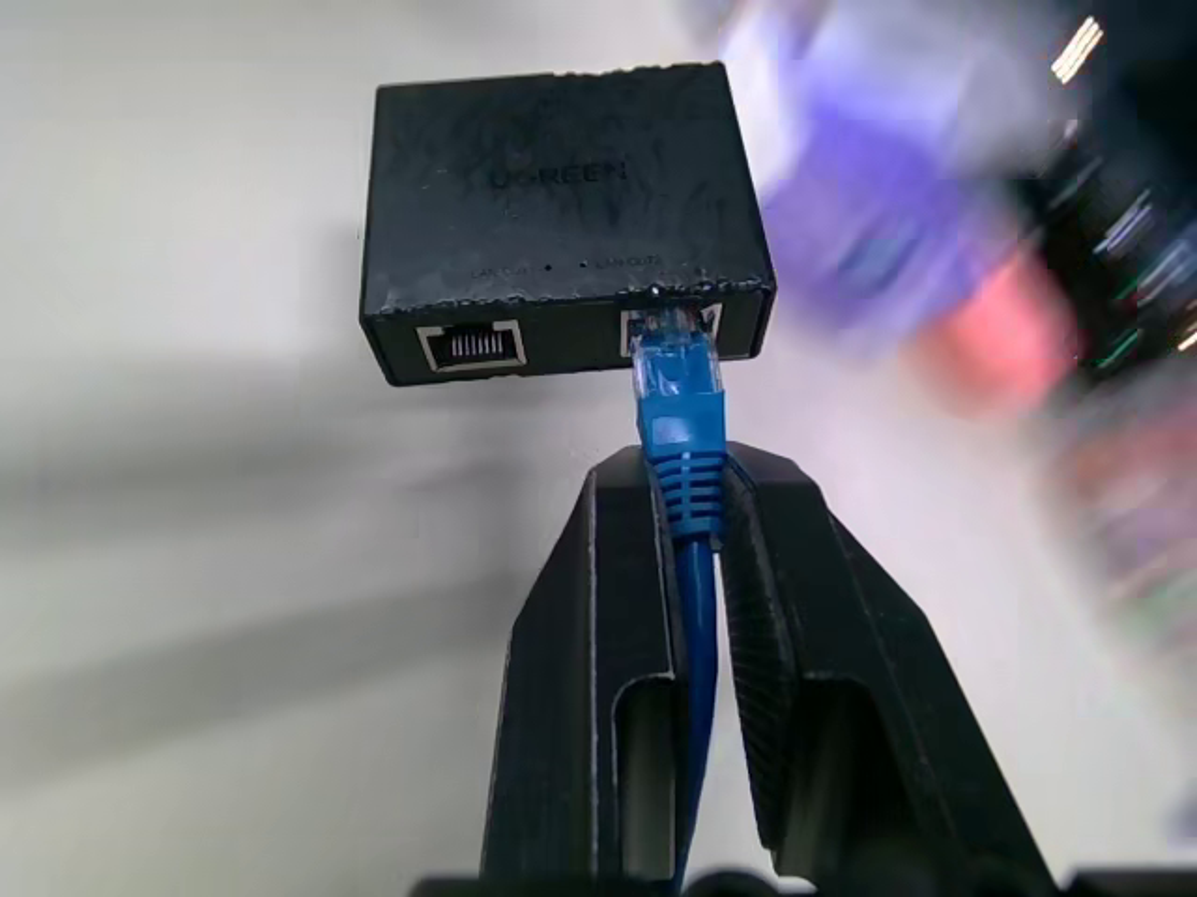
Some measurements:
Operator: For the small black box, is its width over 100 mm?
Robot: No
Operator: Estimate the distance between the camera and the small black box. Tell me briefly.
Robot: It's 110 mm away.
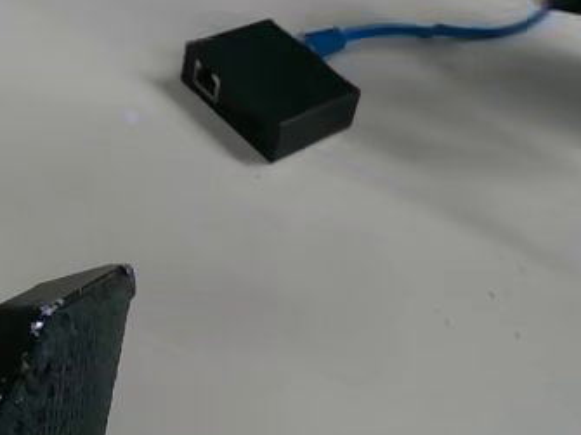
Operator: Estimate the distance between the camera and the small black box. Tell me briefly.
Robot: It's 251 mm away.
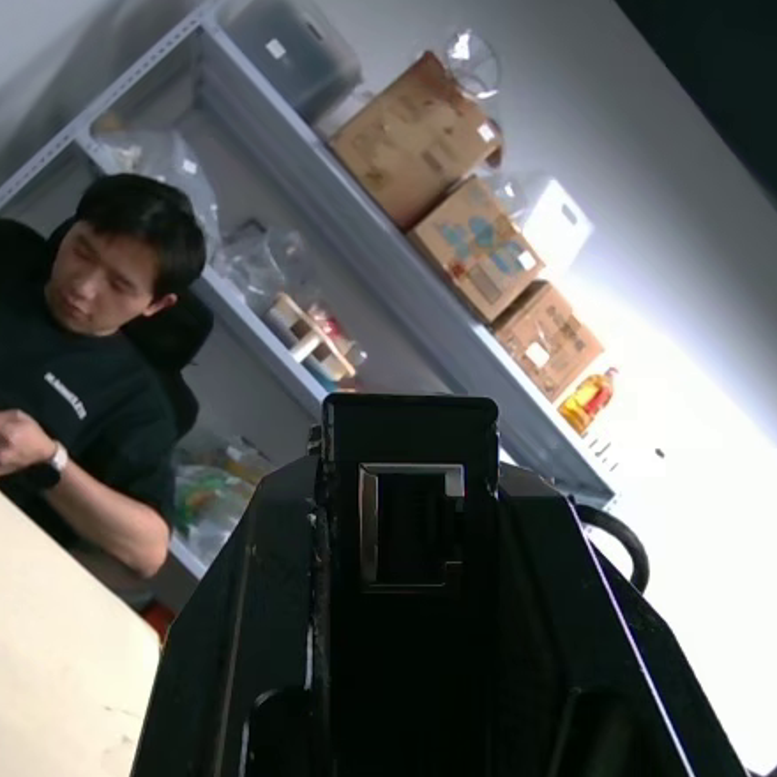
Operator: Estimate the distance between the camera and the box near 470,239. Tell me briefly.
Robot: It's 1540 mm away.
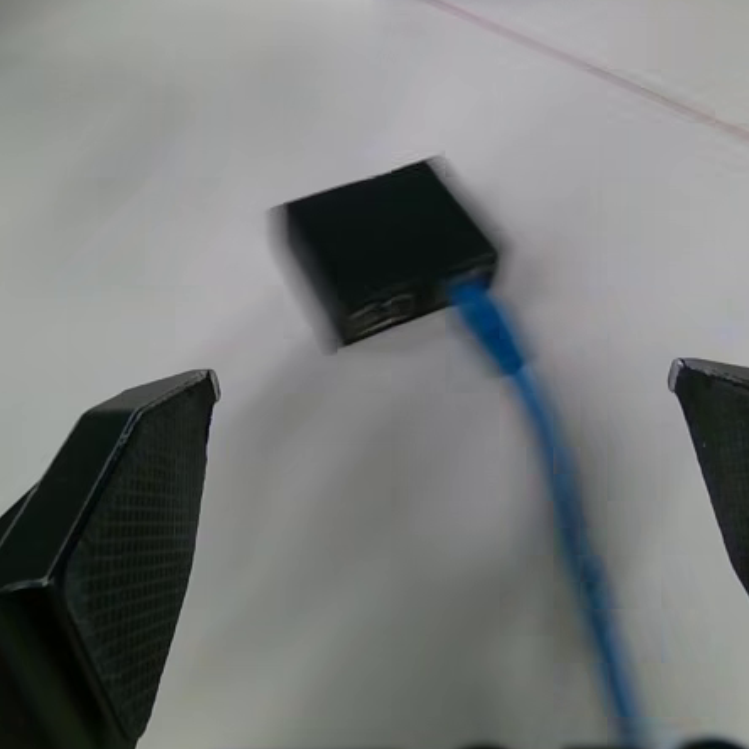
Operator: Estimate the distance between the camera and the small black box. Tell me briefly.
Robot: It's 190 mm away.
